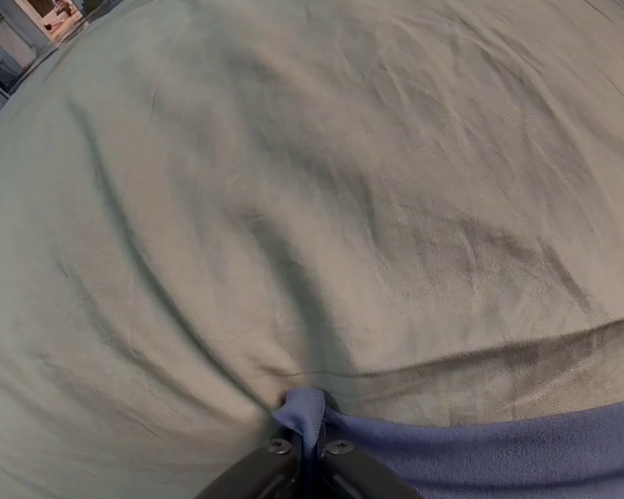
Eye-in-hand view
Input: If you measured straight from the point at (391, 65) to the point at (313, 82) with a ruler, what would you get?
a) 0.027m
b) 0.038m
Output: b
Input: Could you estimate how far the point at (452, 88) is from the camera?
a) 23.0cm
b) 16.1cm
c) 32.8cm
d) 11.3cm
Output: d
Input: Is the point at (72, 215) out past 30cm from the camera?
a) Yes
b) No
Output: b
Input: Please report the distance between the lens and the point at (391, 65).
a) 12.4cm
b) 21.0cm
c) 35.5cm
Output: a
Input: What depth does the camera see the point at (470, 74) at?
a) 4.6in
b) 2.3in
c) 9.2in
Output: a
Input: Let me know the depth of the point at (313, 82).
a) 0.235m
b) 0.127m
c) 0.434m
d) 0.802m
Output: b
